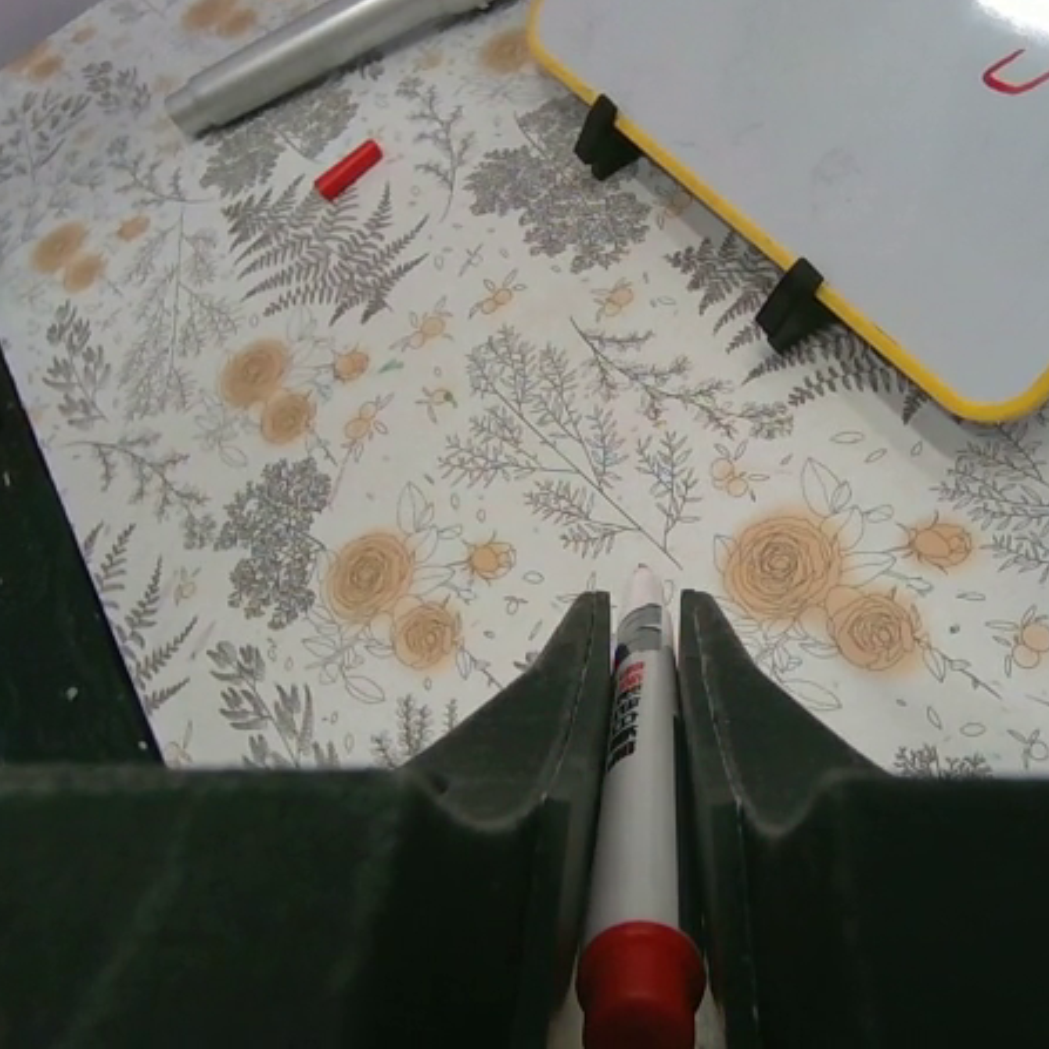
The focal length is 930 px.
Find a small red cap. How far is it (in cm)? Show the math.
Pixel: (367, 156)
Edge pixels: (320, 194), (377, 145)
Size in the image = sqrt((377 - 320)^2 + (194 - 145)^2) = 75 px
Real size ≈ 4.2 cm
Depth = focal length * real size / size in the image = 930 * 4.2 / 75 = 52.1 cm
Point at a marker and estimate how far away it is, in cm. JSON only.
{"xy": [639, 965], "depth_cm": 7.4}
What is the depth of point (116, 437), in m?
0.466
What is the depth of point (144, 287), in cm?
51.8
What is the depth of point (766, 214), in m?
0.370
